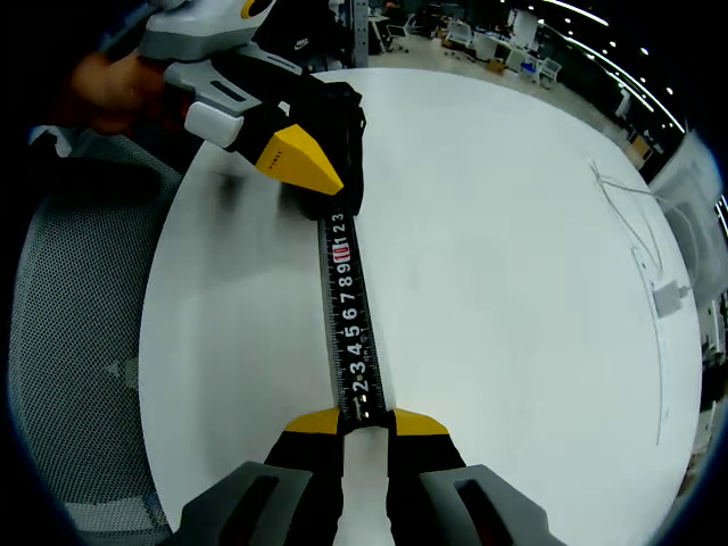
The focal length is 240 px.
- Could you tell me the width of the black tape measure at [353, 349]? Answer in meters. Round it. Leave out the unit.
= 0.02
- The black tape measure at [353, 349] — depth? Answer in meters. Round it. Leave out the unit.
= 0.12
